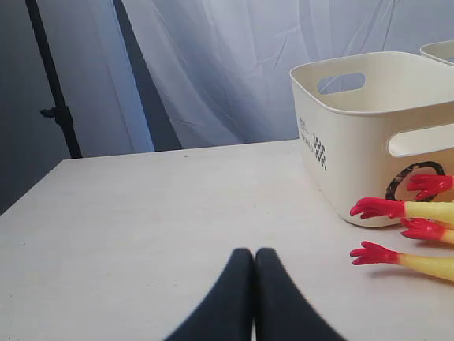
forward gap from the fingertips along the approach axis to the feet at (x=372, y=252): 22.0 centimetres.
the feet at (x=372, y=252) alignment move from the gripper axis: 11.3 centimetres right, 13.0 centimetres down.
